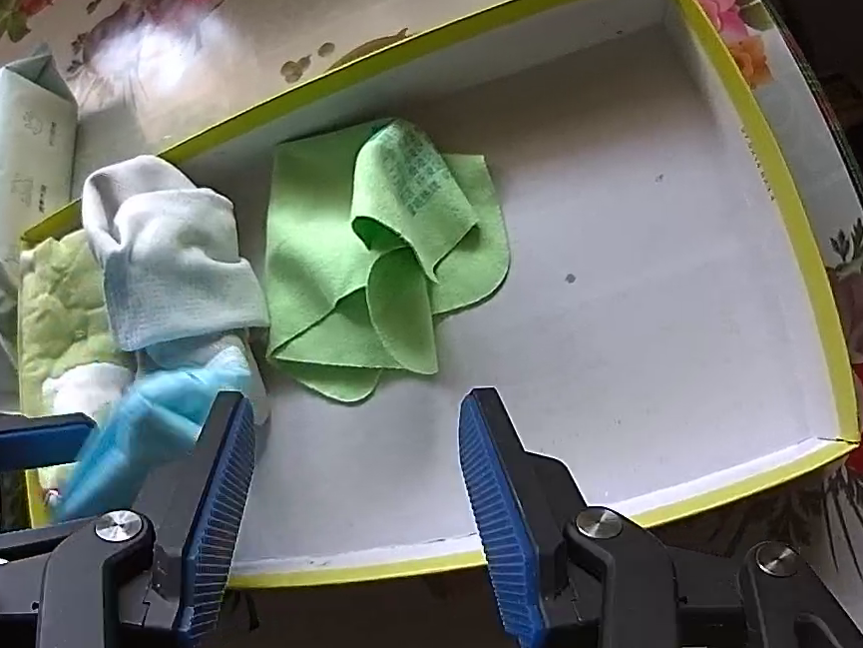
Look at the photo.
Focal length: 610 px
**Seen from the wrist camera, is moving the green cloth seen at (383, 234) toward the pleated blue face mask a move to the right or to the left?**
left

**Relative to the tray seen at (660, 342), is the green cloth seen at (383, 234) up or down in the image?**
up

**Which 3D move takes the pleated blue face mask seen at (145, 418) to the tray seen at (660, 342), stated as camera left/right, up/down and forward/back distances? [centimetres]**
14.6 right, then 1.8 up, then 0.7 forward

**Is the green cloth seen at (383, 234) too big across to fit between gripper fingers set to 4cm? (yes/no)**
Yes.

